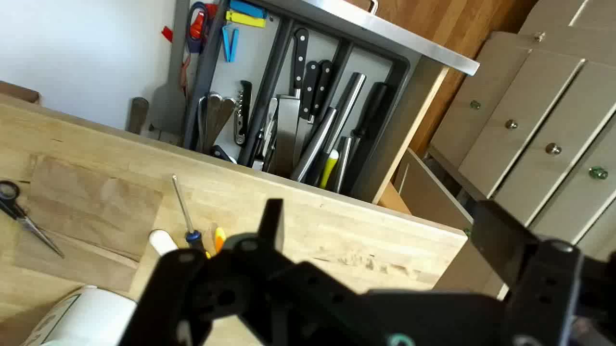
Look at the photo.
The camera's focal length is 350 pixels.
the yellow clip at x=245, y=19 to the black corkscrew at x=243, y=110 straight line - 16 cm.
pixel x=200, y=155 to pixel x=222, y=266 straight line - 42 cm.
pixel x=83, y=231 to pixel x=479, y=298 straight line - 58 cm.
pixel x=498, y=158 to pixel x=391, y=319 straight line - 116 cm.
